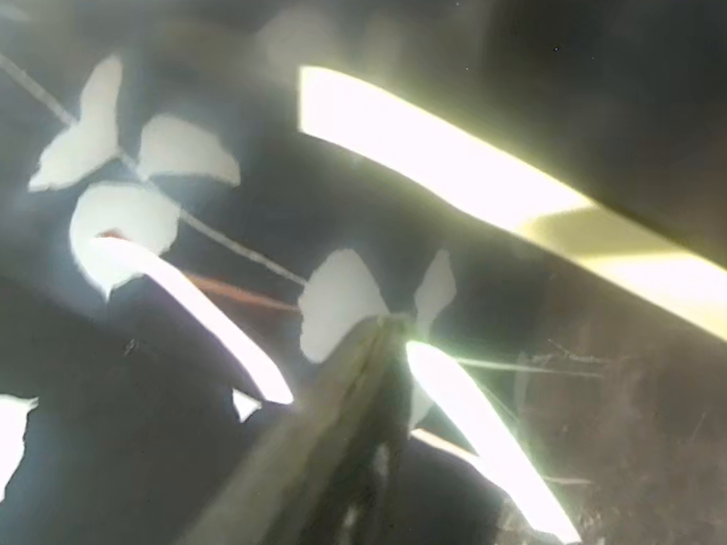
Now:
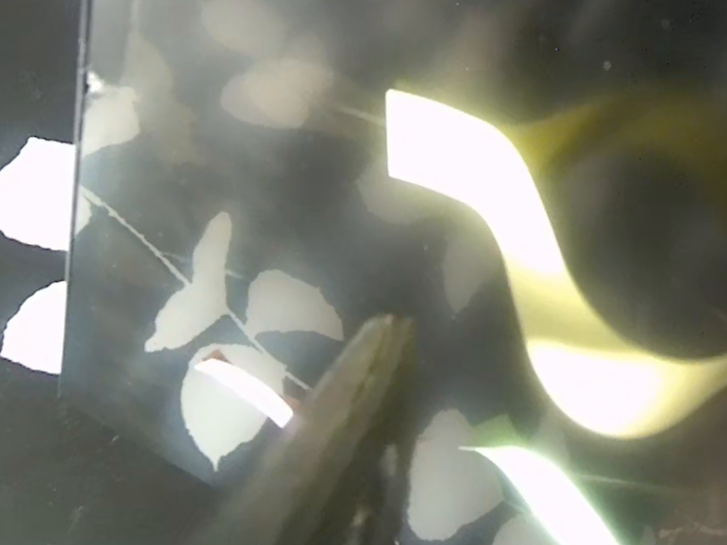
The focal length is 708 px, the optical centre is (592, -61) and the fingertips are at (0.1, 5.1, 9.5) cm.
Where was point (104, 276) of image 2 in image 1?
out of view
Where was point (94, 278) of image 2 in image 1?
out of view
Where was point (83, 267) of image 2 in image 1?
out of view
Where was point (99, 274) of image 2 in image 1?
out of view
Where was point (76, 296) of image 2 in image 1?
out of view
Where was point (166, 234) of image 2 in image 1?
[52, 75]
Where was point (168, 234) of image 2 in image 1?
[54, 75]
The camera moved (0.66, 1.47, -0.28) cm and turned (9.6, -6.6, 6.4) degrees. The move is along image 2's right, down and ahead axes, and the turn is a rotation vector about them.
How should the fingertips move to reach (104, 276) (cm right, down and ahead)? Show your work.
In image 1: out of view, so can't triangulate
Estimated depth ≈ 20.1 cm
Right of the camera ≈ -13.9 cm
Down from the camera ≈ 8.9 cm
Offset = (right, down, depth) - fingertips = (-13.9, 8.9, 20.1) - (0.1, 5.1, 9.5) = (-14.0, 3.8, 10.6) cm
Between the fingers? no
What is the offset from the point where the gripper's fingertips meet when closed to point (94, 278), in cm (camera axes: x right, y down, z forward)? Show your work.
In image 1: out of view, so can't triangulate
Estimated depth ≈ 20.3 cm
Right of the camera ≈ -14.3 cm
Down from the camera ≈ 9.1 cm
Offset = (right, down, depth) - fingertips = (-14.3, 9.1, 20.3) - (0.1, 5.1, 9.5) = (-14.4, 4.0, 10.8) cm
Between the fingers? no
